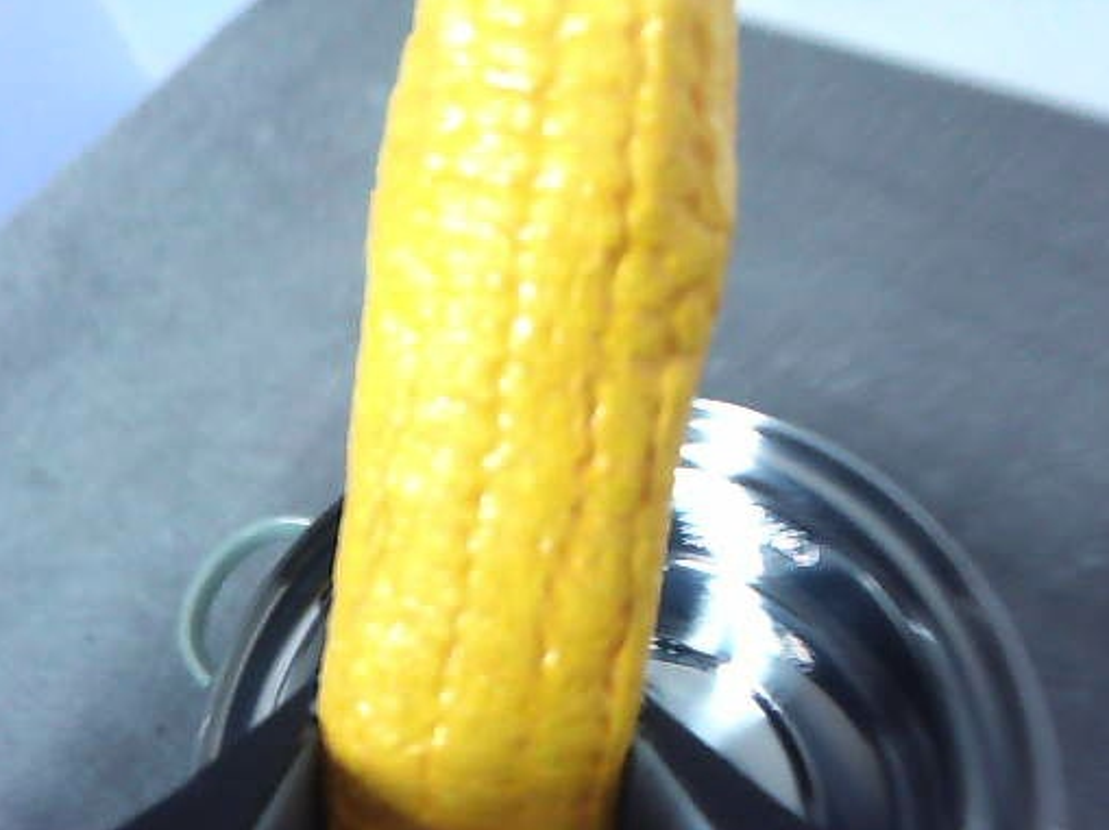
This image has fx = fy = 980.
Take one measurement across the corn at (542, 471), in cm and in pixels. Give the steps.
Physical span ≈ 3.3 cm
Opposite edges: (352, 452), (669, 485)
Span in the image = √((669 − 352)² + (485 − 452)²) = 319 px
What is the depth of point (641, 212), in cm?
9.2
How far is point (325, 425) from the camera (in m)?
0.529
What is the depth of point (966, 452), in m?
0.421
